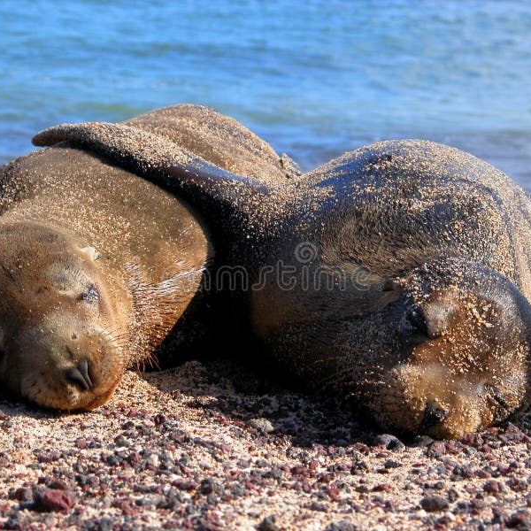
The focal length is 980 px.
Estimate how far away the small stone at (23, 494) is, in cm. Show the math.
Edge pixels: (10, 494), (33, 494)
True size ≈ 8.2 cm
Size in pixels = 33 - 10 = 23 px
Depth = focal length × true size / size in pixels = 980 × 8.2 / 23 = 349.4 cm
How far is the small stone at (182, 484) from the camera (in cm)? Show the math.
Edge pixels: (171, 482), (197, 486)
True size ≈ 10.1 cm
Size in pixels = √((197 - 171)² + (486 - 482)²) = 26 px
Depth = focal length × true size / size in pixels = 980 × 10.1 / 26 = 380.7 cm
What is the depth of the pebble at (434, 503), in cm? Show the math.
Edge pixels: (419, 503), (448, 503)
True size ≈ 10.7 cm
Size in pixels = 448 - 419 = 29 px
Depth = focal length × true size / size in pixels = 980 × 10.7 / 29 = 361.6 cm
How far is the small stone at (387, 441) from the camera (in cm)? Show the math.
Edge pixels: (375, 436), (405, 449)
True size ≈ 14.4 cm
Size in pixels = √((405 - 375)² + (449 - 436)²) = 33 px
Depth = focal length × true size / size in pixels = 980 × 14.4 / 33 = 427.6 cm
